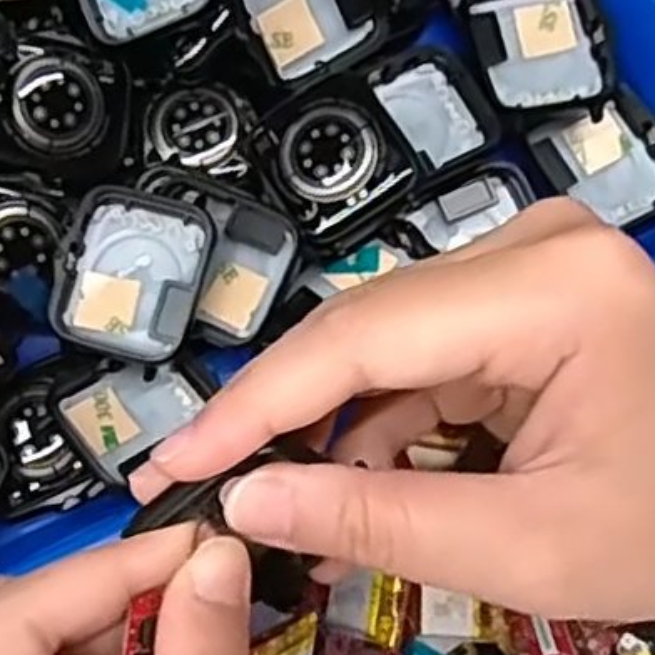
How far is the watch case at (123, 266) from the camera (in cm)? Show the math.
Edges: (153, 195), (108, 358)
Actual size ≈ 4.3 cm
Size in the image = √((153 − 108)² + (358 − 195)²) = 169 px
Focal length ≈ 1020 px
Depth = focal length × actual size / size in the image = 1020 × 4.3 / 169 = 26.0 cm
